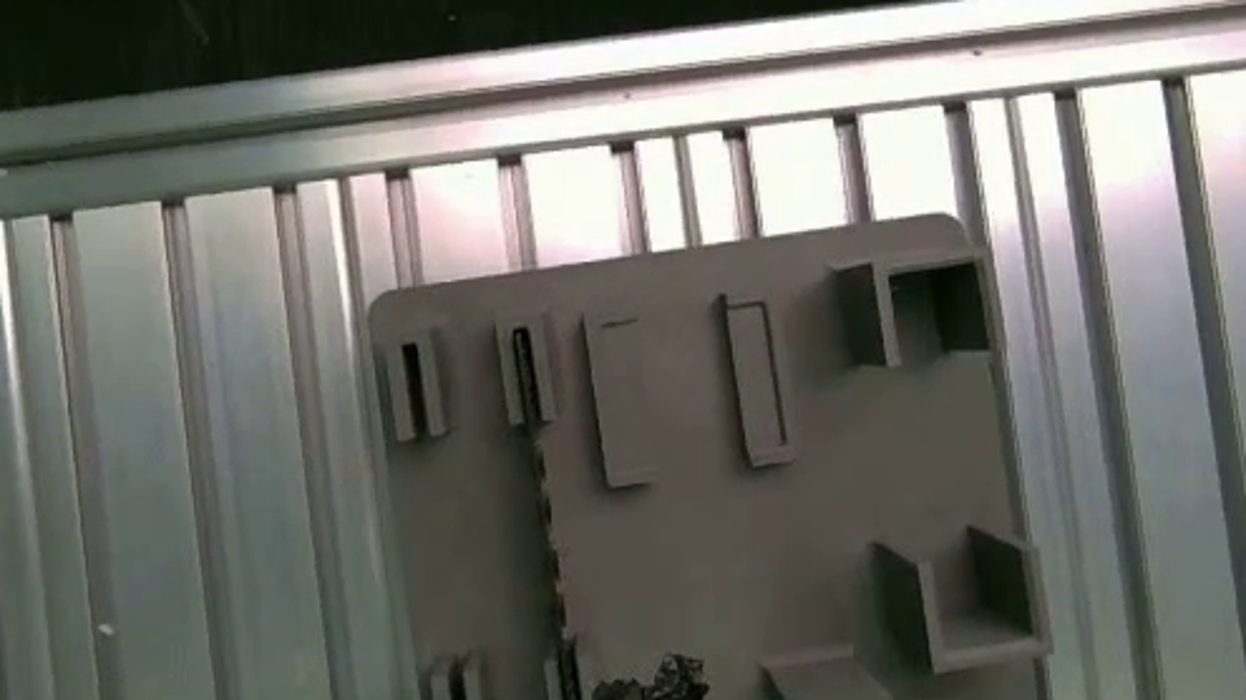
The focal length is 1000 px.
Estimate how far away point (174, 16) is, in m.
1.105
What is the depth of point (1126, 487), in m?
0.343
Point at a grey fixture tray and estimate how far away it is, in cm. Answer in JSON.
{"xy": [763, 421], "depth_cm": 33.1}
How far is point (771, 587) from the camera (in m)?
0.338
